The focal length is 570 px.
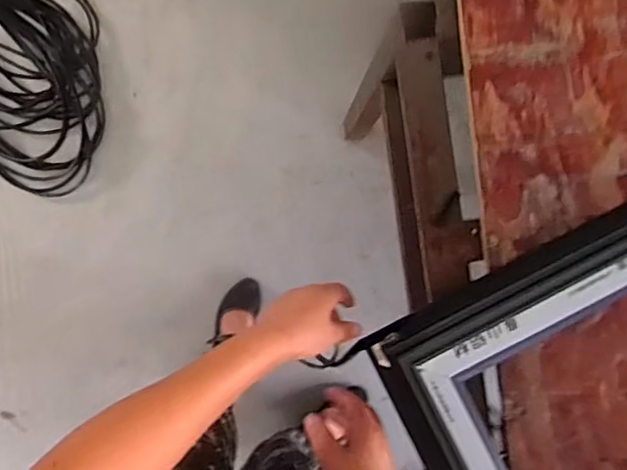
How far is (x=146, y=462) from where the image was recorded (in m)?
0.424

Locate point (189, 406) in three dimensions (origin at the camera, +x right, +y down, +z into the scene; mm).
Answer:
(-99, 136, 456)

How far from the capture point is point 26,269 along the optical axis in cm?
134.9

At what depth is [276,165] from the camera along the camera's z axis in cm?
134.0

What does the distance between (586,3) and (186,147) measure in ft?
3.070

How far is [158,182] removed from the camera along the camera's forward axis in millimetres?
1360

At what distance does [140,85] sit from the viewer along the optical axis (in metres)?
1.349

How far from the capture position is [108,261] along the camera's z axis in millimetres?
1359

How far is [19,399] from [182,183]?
0.629 metres

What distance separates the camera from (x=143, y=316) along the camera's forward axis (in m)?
1.351

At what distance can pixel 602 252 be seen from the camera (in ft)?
1.896

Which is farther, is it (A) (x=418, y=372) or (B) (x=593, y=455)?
(B) (x=593, y=455)

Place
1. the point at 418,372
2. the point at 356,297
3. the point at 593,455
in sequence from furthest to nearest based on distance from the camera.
the point at 356,297 → the point at 593,455 → the point at 418,372

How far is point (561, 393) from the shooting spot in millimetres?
650

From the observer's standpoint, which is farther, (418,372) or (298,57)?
(298,57)

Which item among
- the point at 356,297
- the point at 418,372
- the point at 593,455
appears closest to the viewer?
the point at 418,372

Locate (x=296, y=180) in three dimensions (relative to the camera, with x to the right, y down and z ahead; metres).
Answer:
(-0.041, -0.130, 1.332)

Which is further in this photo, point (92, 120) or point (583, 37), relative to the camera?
point (92, 120)

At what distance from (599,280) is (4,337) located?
1.290 metres

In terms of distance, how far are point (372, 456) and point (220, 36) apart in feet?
3.628

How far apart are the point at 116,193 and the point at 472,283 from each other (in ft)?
3.189

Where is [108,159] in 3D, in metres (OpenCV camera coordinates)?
(-0.494, -0.184, 1.359)

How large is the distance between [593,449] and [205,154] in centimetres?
100.4
